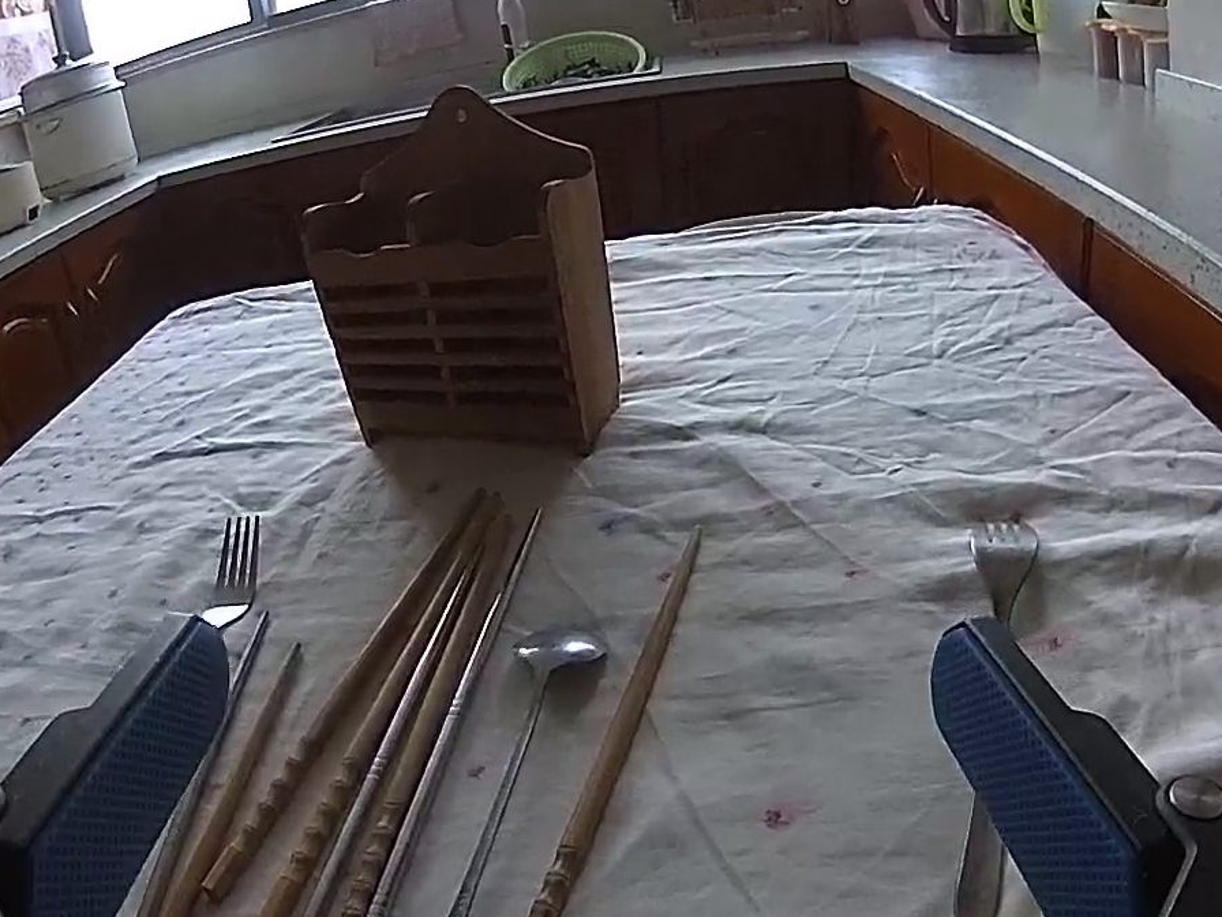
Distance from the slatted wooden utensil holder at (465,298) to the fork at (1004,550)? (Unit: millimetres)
Roughly 276 mm
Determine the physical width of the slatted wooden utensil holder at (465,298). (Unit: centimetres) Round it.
Roughly 16 cm
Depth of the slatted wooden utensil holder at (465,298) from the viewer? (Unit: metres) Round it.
Roughly 0.42 m
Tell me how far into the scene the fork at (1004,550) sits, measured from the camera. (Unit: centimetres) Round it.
Roughly 29 cm
